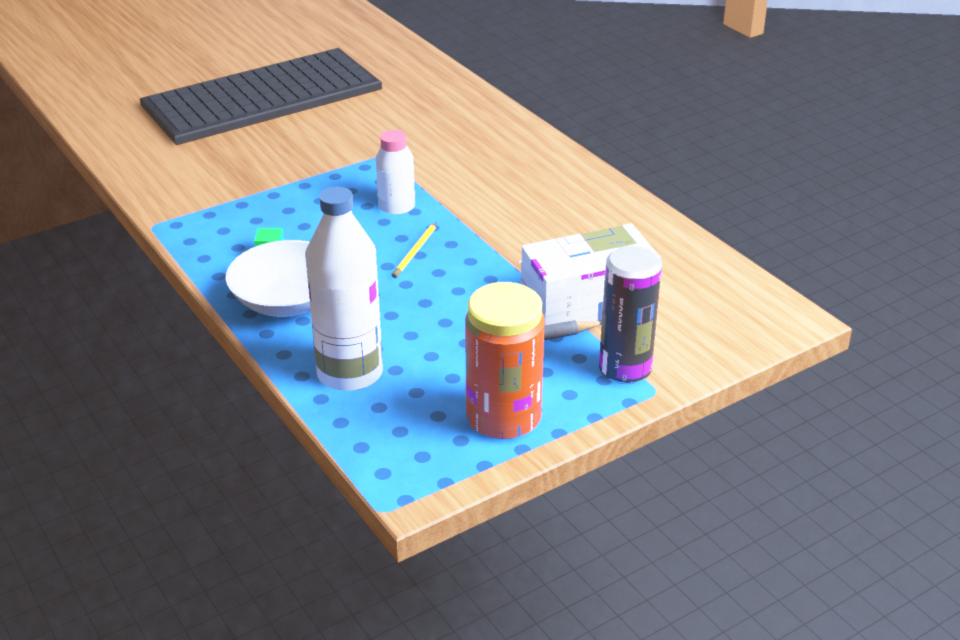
What's the depth of the can at [629, 314] in this frame (m)?
1.24 meters
What's the depth of the jar at [504, 360] in this frame (m)?
1.17 meters
What's the depth of point [670, 384] in this frame (m)?
1.30 meters
